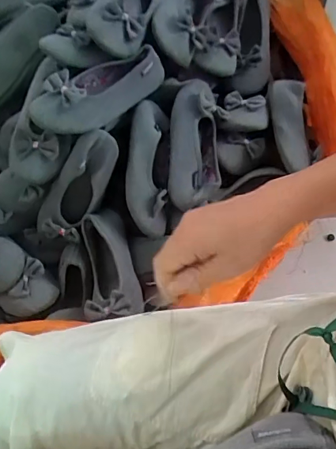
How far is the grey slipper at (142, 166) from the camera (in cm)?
76.1
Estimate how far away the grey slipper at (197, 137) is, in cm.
76.8
